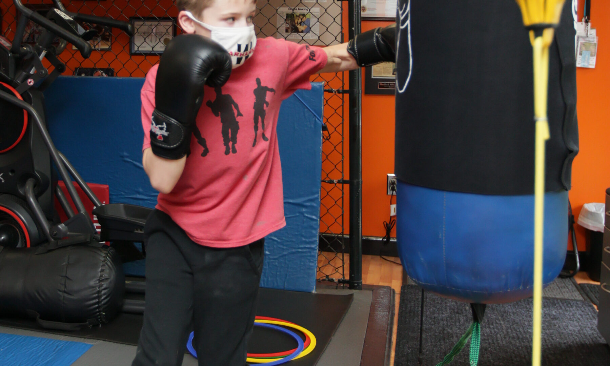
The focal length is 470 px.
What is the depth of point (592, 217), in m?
2.85
